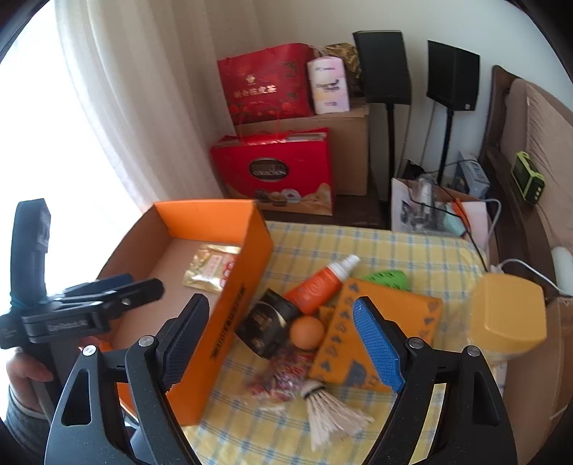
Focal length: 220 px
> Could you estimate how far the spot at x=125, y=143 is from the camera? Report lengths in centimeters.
Close to 28.6 centimeters.
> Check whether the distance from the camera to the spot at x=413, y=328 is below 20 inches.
yep
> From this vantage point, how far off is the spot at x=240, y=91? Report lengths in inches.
18.5 inches or so.
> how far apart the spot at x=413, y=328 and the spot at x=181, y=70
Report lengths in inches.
It's about 24.0 inches.
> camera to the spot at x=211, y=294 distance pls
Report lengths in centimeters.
The spot at x=211, y=294 sits about 30.5 centimeters away.
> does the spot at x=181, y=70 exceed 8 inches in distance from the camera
yep
